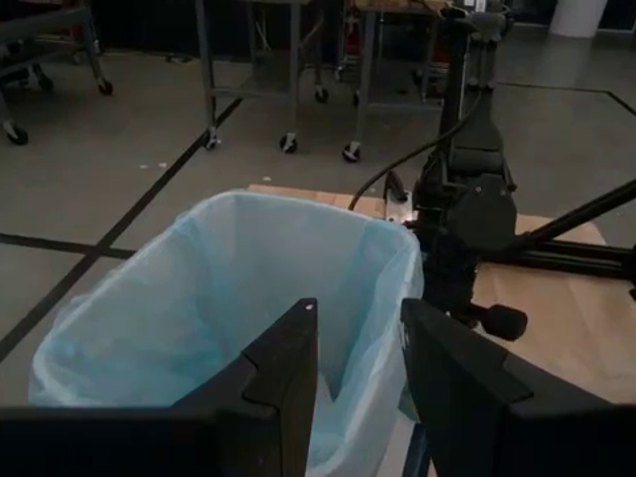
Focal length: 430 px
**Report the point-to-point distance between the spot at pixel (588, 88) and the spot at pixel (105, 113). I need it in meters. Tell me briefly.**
Around 4.69 m, point to point.

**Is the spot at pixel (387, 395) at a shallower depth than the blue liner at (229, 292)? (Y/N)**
Y

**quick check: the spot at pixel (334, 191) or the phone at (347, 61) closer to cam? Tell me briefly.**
I'd need a view that shows the phone, and this one doesn't.

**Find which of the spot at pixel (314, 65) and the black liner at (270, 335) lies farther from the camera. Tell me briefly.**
This photo doesn't show any black liner.

